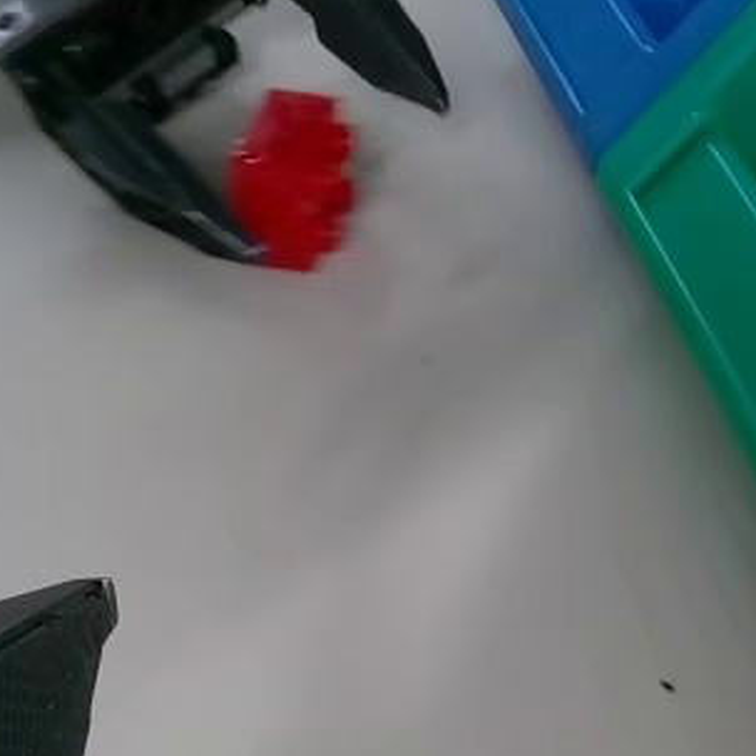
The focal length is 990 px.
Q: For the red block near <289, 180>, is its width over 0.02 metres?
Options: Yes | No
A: Yes
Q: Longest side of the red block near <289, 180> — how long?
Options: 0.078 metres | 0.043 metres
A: 0.043 metres
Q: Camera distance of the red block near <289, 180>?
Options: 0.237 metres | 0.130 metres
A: 0.237 metres
